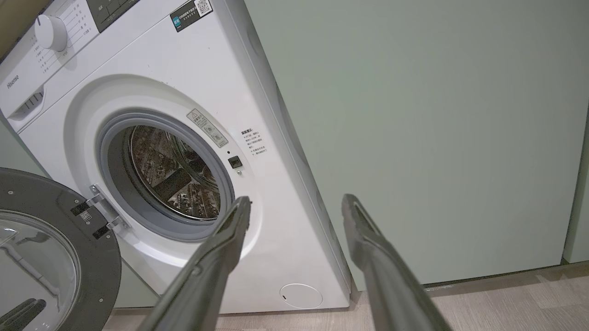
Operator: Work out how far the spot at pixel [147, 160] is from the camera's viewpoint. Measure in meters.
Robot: ~0.573 meters.
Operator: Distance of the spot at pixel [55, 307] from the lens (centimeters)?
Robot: ~44.1 centimeters.
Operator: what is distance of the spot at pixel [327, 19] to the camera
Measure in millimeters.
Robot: ~298 millimeters.
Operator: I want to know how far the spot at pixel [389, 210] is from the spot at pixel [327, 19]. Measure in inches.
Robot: ~13.1 inches.
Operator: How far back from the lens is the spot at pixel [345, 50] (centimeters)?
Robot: ~31.1 centimeters.
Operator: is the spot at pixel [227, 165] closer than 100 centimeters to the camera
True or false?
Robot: True.
